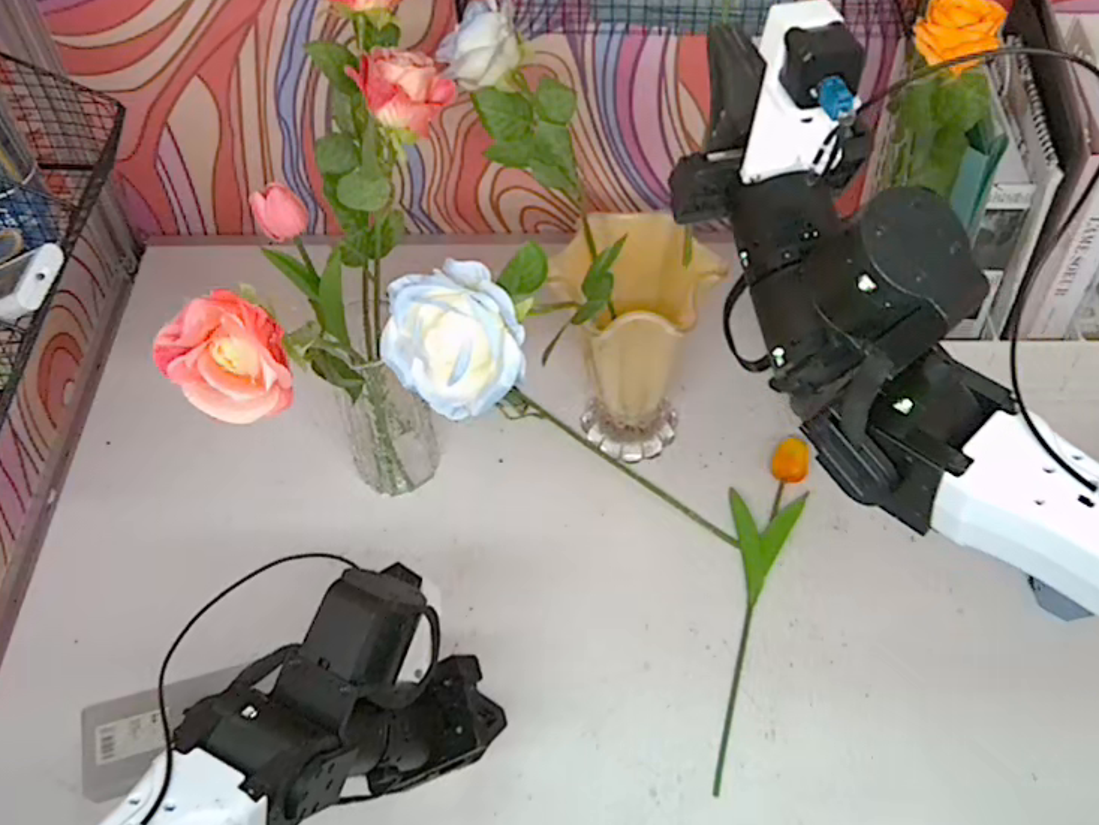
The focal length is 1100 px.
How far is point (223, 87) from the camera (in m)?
1.116
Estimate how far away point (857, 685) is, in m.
0.905
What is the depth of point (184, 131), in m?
1.154
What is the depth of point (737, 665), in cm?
91.5
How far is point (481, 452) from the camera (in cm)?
105.5
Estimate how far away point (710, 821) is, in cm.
84.2
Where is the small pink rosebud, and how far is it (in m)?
(283, 216), 0.821 m
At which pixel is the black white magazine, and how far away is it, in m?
(1045, 71), 0.941 m
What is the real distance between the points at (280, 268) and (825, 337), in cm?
47.7
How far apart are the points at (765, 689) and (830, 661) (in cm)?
6.0
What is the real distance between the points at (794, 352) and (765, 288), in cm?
3.7
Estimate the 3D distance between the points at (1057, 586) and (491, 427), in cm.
63.5
